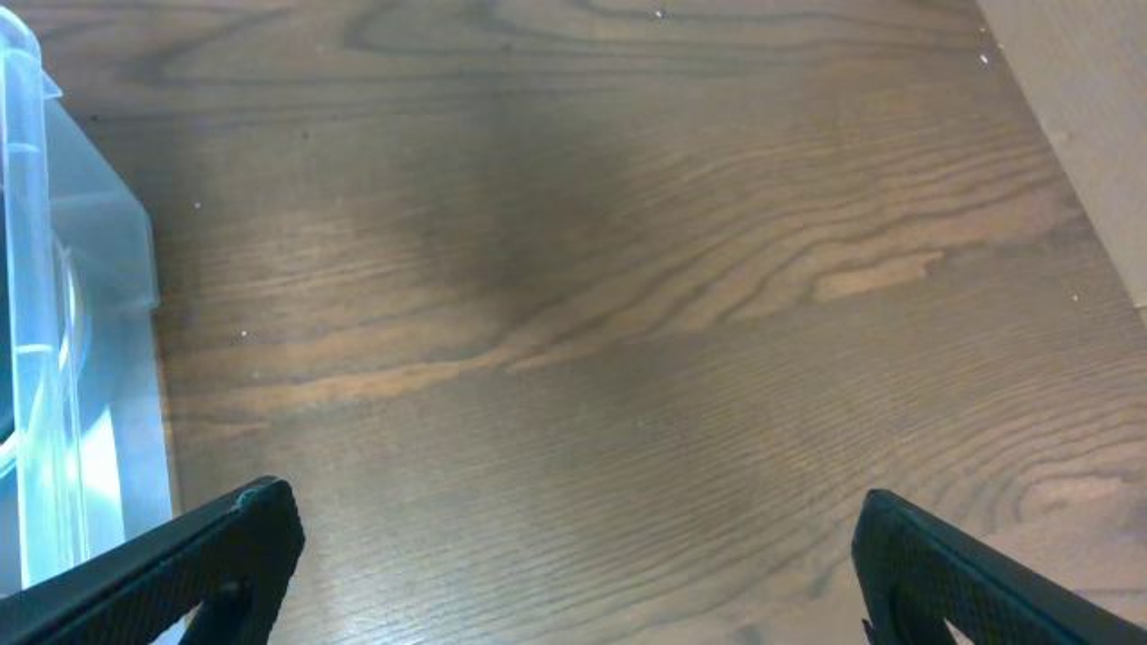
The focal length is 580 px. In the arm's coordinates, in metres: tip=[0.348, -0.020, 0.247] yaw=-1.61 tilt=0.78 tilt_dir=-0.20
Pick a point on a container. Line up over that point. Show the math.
Container: pixel (68, 495)
Going straight down, the gripper lands at: (500, 526)
Error right in the picture ≈ -0.150 m
Error up in the picture ≈ 0.009 m
Picture right, in the arm's axes = (cos(yaw), sin(yaw)) = (cos(-1.61), sin(-1.61)) = (-0.039, -0.999)
Picture up, in the arm's axes = (-sin(yaw), cos(yaw)) = (0.999, -0.039)
Move = error right × picture right + error up × picture up = -0.150 × (-0.039, -0.999) + 0.009 × (0.999, -0.039) = (0.015, 0.149) m
Goal = tip + move = (0.348, -0.020) + (0.015, 0.149) = (0.363, 0.129) m
Distance to move = √(0.015² + 0.149²) = 0.150 m
Lined up already (within 0.02 m)? 0.150 ≥ 0.02, so no
